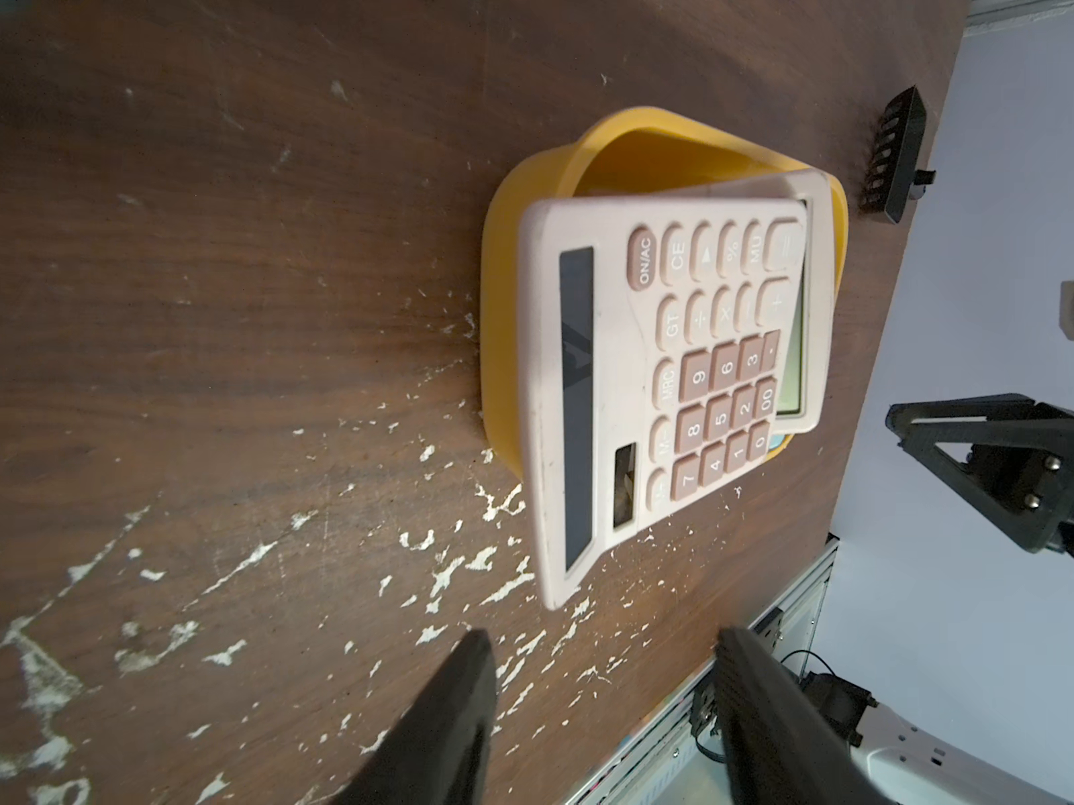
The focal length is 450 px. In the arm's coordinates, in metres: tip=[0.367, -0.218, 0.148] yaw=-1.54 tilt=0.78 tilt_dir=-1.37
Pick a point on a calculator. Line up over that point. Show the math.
Calculator: at (673, 308)
Going straight down, the gripper lands at: (371, 446)
Gap right in the picture ≈ 0.075 m
Gap up in the picture ≈ 0.054 m
Picture right, in the arm's axes = (cos(yaw), sin(yaw)) = (cos(-1.54), sin(-1.54)) = (0.031, -1.000)
Picture up, in the arm's axes = (-sin(yaw), cos(yaw)) = (1.000, 0.031)
Move = gap right * picture right + gap up * picture up = 0.075 * (0.031, -1.000) + 0.054 * (1.000, 0.031) = (0.056, -0.073) m
Goal = tip + move = (0.367, -0.218) + (0.056, -0.073) = (0.423, -0.291) m
Length of the move = sqrt(0.056^2 + (-0.073)^2) = 0.092 m
Lined up already (within 0.02 m)? 0.092 >= 0.02, so no
